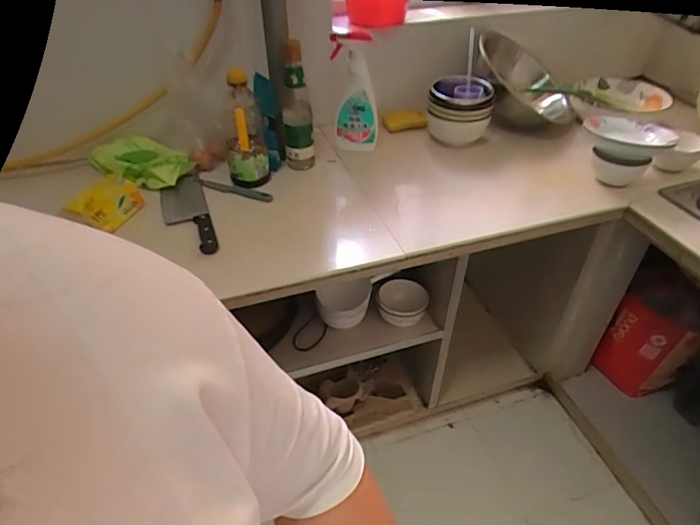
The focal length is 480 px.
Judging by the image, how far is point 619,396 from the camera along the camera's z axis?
1.408 meters

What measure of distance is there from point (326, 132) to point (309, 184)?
185mm

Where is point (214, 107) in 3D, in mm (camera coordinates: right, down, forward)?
(-268, -307, 941)

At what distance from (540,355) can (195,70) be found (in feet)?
4.044

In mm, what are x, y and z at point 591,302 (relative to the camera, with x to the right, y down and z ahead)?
(669, 111, 1320)

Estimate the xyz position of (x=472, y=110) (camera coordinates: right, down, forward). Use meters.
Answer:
(0.281, -0.349, 1.091)

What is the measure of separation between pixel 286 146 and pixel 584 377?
111.0 centimetres

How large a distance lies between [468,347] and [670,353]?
0.538 metres

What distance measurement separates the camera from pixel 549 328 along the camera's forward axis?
144.0 centimetres

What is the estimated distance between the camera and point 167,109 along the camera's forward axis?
1.016m

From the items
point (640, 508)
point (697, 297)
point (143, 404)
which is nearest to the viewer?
point (143, 404)

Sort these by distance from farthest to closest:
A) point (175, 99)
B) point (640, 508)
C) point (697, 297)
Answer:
1. point (640, 508)
2. point (697, 297)
3. point (175, 99)

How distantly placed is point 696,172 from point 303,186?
839mm

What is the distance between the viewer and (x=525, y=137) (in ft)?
3.684

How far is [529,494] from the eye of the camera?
1307mm

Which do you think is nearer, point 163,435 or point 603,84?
point 163,435

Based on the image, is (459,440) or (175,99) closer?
(175,99)

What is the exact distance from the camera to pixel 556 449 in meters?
1.408

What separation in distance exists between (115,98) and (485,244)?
83.9cm

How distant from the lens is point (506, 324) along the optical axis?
1.517 m

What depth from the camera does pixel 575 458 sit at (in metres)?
1.385

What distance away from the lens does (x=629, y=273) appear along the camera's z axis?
1224mm

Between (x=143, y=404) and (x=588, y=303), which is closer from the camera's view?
(x=143, y=404)
